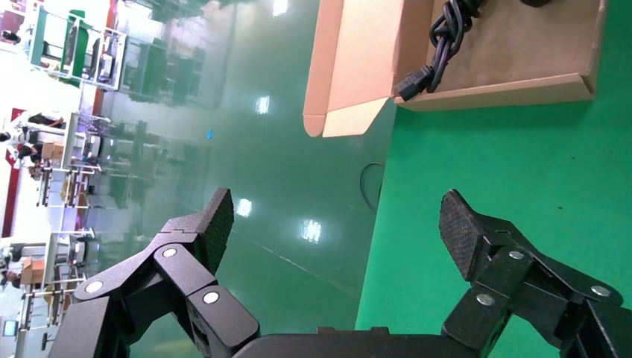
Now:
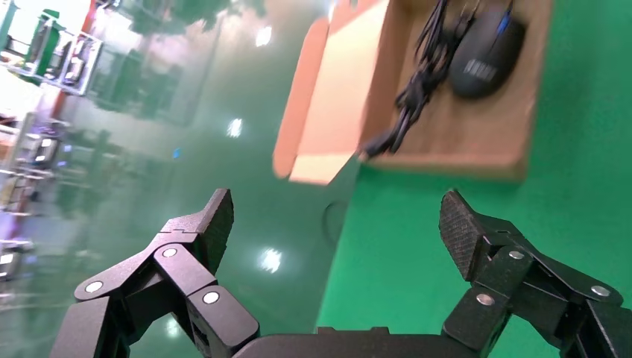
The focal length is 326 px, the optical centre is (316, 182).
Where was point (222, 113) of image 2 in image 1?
[249, 90]
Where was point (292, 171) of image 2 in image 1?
[324, 130]
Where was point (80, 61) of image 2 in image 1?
[109, 57]
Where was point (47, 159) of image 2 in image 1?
[95, 155]
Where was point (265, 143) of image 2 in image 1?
[294, 114]
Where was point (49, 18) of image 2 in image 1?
[76, 18]
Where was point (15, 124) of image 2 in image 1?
[64, 125]
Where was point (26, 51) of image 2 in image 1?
[61, 54]
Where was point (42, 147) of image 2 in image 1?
[90, 144]
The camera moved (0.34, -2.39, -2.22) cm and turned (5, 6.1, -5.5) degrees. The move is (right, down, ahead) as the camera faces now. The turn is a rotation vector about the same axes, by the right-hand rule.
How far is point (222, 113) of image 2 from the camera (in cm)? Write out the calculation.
In image 1: (249, 90)
Lens distortion: small
Without the rotation = (249, 90) rotated by (-5, -6.1, 5.5) degrees = (222, 110)
Disparity in y = 110 - 113 = -3 px, too small to triangulate
Estimated depth: about 225.6 cm
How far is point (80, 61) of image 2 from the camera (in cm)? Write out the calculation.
In image 1: (109, 57)
Lens distortion: small
Without the rotation = (109, 57) rotated by (-5, -6.1, 5.5) degrees = (77, 59)
Disparity in x = 77 - 80 = -3 px, too small to triangulate
Estimated depth: about 479.4 cm
